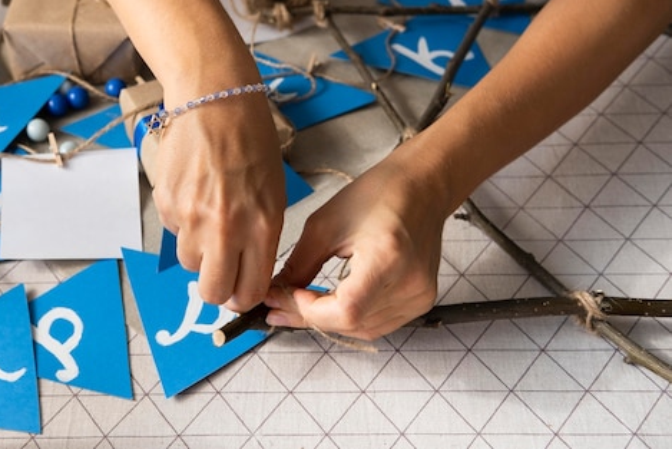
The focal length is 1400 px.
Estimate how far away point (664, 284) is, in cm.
77.3
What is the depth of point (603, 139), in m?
0.85
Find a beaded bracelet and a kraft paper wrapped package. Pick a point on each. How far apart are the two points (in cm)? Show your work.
Beaded bracelet: pixel (198, 102), depth ≈ 71.6 cm
Kraft paper wrapped package: pixel (149, 105), depth ≈ 81.8 cm
Difference across the image ≈ 3.0 cm
Depth difference = 81.8 − 71.6 = 10.2 cm
Total distance = √(difference across the image² + depth difference²) = √(3.0² + 10.2²) = 10.6 cm
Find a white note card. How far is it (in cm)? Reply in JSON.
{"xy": [70, 207], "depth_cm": 80.4}
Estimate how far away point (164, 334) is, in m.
0.75
